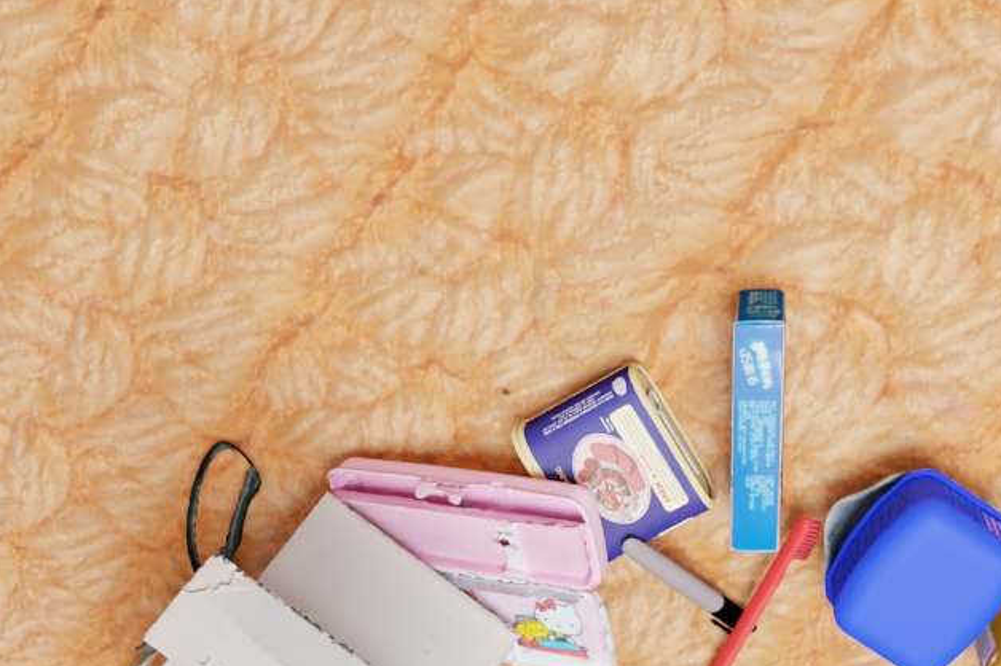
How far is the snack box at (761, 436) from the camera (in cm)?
93.9
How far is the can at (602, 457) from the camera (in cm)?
97.5
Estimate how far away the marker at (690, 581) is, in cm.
99.3
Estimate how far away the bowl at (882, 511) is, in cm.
97.4
